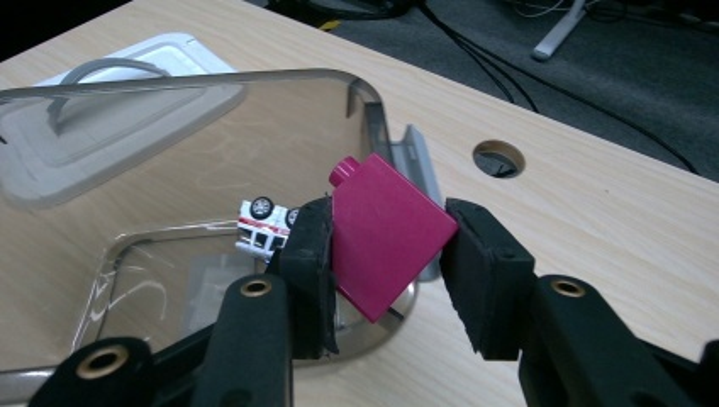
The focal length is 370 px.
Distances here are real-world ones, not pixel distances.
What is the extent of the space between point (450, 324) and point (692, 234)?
0.740 ft

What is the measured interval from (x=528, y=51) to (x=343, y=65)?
1417 millimetres

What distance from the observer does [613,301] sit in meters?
0.271

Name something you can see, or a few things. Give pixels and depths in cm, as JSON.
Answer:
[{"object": "white toy car", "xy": [265, 226], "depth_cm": 25.7}, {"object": "magenta brick", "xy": [385, 238], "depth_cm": 8.9}]

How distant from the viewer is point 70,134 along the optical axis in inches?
8.84

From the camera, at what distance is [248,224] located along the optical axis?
259 millimetres

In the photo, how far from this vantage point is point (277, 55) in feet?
1.474

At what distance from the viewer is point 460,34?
63.96 inches

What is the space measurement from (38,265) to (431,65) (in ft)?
4.804

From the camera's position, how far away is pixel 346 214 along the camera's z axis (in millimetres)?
91

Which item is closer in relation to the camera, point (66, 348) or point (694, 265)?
point (66, 348)

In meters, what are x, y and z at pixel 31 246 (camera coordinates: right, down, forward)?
(-0.232, 0.031, 0.259)

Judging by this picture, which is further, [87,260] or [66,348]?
[87,260]

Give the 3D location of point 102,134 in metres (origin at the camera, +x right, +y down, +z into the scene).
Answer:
(-0.161, -0.043, 0.229)

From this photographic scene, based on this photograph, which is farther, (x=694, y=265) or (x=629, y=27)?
(x=629, y=27)

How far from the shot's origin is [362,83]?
0.691ft

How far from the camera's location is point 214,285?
0.902 feet

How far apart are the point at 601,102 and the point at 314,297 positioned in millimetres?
1631
